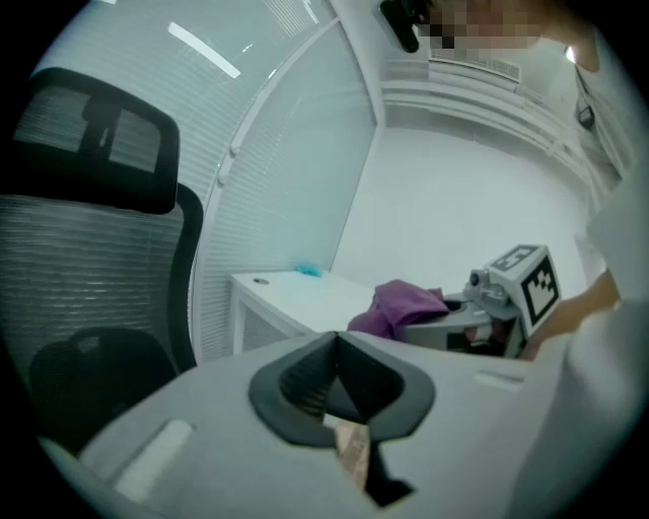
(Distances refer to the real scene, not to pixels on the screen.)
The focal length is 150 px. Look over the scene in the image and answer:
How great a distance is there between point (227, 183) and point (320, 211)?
0.646 m

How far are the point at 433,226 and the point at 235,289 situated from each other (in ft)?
5.094

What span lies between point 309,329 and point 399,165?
5.770 ft

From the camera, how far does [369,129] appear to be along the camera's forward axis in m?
1.241

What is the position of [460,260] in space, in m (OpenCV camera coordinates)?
(1.181, 0.020, 1.114)

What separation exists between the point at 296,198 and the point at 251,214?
281 mm

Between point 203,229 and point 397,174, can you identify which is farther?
point 397,174

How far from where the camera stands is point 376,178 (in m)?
1.465

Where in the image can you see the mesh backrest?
(91, 263)

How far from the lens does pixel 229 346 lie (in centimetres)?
56.8

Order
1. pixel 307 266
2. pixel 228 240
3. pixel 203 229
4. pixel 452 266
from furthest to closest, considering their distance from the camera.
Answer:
pixel 452 266
pixel 307 266
pixel 228 240
pixel 203 229

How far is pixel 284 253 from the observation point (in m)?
0.846

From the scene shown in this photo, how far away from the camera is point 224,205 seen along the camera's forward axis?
47.7cm

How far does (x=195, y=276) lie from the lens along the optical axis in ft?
1.426

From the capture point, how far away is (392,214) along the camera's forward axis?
1.366m

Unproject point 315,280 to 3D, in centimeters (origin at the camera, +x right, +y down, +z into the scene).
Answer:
(-7.3, 13.4, 89.7)

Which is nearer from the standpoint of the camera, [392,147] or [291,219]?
[291,219]

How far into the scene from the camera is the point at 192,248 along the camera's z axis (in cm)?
28.7
